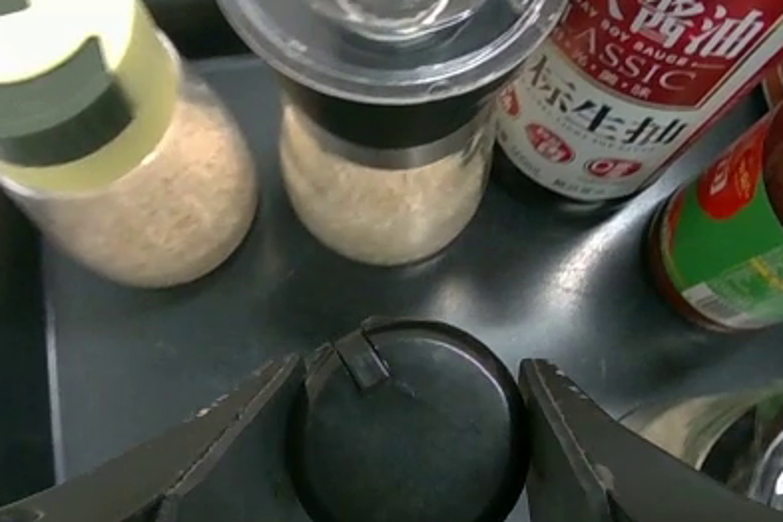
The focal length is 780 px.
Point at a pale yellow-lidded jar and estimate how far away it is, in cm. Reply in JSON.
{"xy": [76, 104], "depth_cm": 14.5}
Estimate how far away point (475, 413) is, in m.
0.132
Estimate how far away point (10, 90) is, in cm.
14.4
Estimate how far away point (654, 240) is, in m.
0.249
